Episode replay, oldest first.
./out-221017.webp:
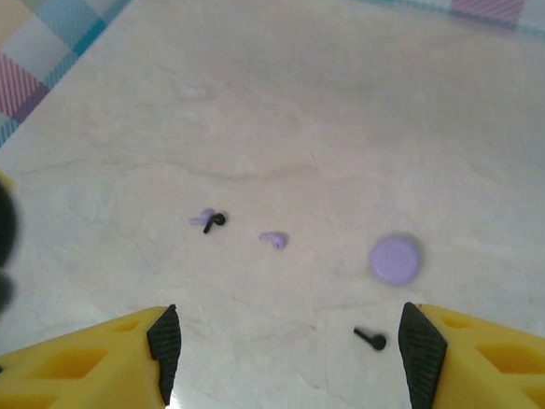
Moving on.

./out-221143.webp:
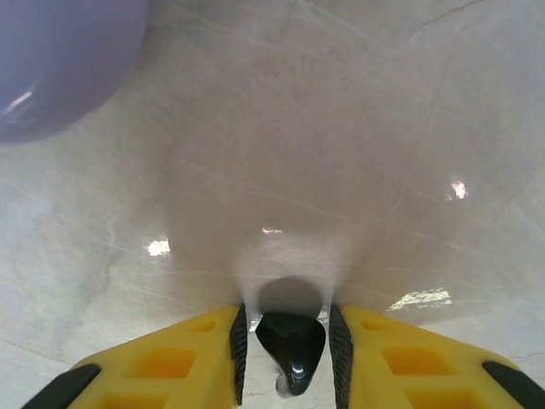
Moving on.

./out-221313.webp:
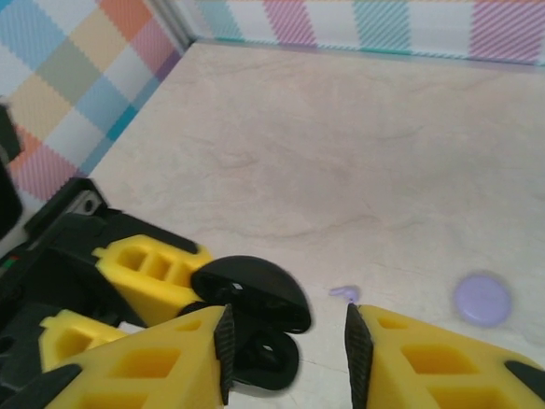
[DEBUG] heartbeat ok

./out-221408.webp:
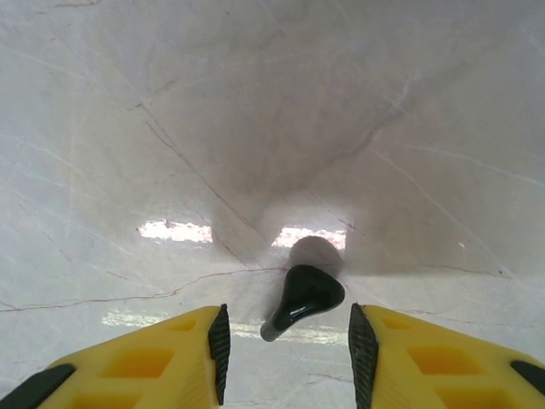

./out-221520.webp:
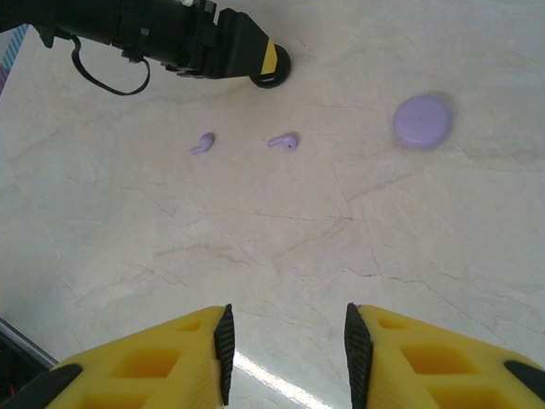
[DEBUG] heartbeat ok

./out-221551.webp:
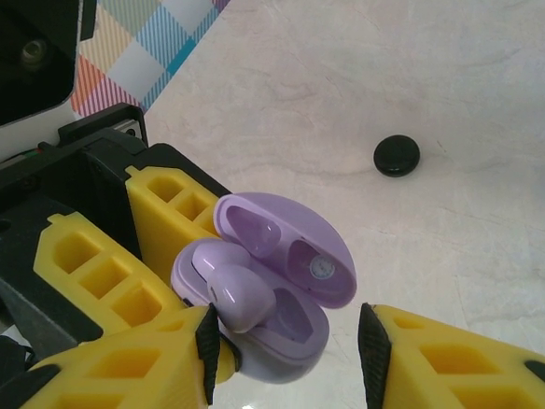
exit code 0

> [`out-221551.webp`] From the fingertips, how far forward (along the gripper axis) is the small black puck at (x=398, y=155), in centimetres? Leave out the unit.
30.2
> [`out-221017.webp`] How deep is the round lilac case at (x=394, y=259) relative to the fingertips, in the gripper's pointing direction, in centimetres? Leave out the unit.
23.1
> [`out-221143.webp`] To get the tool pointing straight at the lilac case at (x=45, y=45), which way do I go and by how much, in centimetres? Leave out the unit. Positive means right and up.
[-3.0, 6.8]
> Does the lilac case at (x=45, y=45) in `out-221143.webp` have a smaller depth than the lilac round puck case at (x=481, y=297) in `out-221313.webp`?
yes
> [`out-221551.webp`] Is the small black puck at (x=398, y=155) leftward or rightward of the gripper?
right
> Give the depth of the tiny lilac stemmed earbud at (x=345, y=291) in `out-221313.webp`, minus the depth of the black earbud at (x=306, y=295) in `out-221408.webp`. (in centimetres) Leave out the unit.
31.6
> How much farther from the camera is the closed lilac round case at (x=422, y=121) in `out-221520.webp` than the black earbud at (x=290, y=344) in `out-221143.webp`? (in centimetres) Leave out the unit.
23.7
